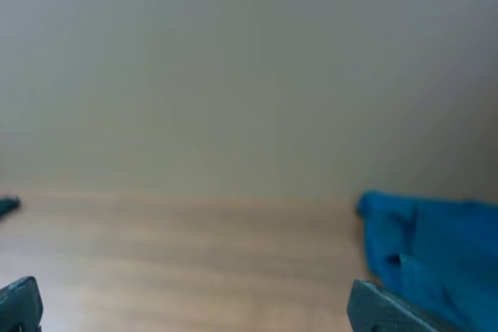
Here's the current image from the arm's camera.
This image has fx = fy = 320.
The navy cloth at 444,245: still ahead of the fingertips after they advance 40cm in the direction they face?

no

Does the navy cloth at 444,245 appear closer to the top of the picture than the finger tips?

yes

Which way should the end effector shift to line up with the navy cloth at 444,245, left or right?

right

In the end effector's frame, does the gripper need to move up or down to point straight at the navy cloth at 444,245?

down

